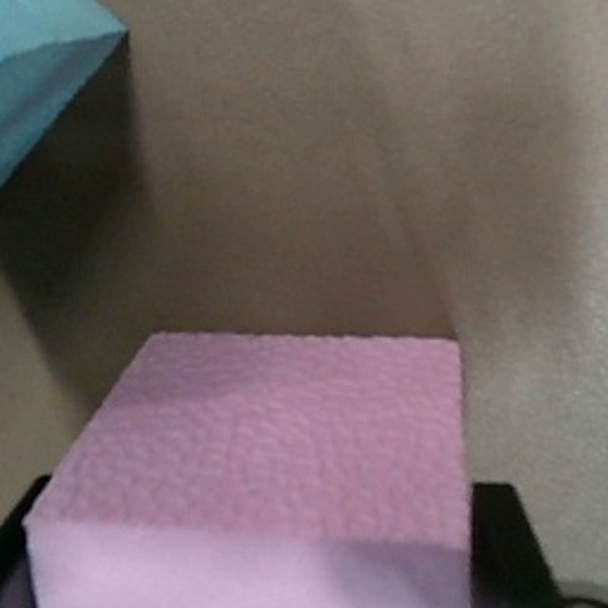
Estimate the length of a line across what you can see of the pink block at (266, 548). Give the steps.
Physical size ≈ 5.8 cm
Opposite edges: (32, 548), (466, 548)
Size in the image = 466 - 32 = 434 px
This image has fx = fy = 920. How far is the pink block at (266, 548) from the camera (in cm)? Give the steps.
Depth = focal length * physical size / size in the image = 920 * 5.8 / 434 = 12.3 cm
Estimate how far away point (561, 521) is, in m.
0.180
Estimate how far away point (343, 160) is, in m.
0.166
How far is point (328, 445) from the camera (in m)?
0.138
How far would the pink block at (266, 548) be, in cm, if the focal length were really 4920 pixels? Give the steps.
Depth = focal length * physical size / size in the image = 4920 * 5.8 / 434 = 65.8 cm
